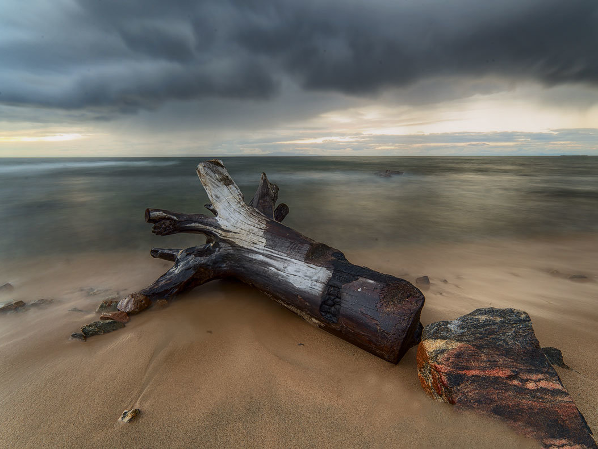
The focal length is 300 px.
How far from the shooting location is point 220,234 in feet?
12.7

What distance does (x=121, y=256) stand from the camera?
20.4ft

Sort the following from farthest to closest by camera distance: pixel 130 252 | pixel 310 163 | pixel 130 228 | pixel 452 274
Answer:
pixel 310 163 > pixel 130 228 > pixel 130 252 > pixel 452 274

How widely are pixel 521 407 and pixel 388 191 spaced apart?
53.3 ft

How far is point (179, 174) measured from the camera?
96.3 ft

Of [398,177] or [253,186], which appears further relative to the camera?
[398,177]

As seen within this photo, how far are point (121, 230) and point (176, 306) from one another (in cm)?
582

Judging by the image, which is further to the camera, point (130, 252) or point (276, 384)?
point (130, 252)

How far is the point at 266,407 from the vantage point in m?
2.06

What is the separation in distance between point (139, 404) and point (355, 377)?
5.19ft

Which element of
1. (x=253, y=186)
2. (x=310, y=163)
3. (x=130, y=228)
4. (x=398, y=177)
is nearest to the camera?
(x=130, y=228)

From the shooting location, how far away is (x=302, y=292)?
2924mm

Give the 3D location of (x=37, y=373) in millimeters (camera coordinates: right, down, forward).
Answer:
(-2157, 1224, 2461)

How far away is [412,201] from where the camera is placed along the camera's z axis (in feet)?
43.9

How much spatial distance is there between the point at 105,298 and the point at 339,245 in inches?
184

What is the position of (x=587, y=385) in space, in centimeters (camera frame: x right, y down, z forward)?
(204, 114, 211)

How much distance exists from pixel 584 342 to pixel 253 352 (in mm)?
2967

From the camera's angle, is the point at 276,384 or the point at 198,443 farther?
the point at 276,384

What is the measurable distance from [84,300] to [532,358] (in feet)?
16.0

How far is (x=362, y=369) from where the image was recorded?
2.43 metres

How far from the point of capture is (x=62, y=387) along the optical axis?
7.50 ft

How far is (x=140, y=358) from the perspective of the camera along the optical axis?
103 inches

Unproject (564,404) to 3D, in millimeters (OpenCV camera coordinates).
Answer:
(1529, 1036, 1719)
